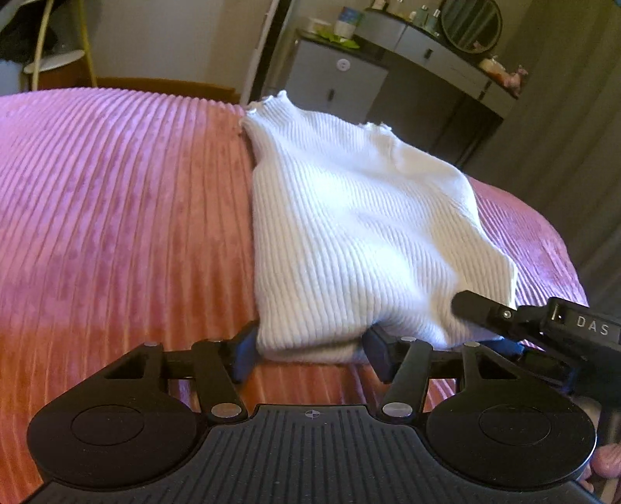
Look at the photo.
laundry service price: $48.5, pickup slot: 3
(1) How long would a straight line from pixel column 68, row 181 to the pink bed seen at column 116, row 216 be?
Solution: 2.6 inches.
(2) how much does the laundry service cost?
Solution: the laundry service costs $48.5.
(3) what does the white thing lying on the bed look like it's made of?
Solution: it looks like a soft ribbed knit fabric.
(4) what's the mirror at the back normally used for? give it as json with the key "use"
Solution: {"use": "looking at your reflection"}
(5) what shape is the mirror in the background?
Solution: round or oval
